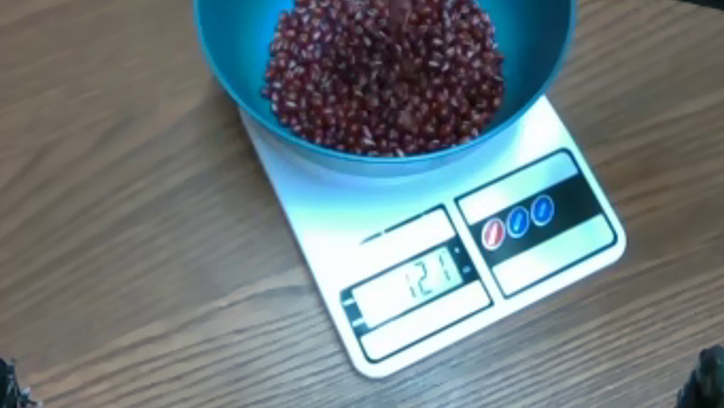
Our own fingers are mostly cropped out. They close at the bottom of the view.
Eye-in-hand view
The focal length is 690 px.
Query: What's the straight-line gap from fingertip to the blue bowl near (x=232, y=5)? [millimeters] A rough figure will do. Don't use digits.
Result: Two hundred sixty-two millimetres
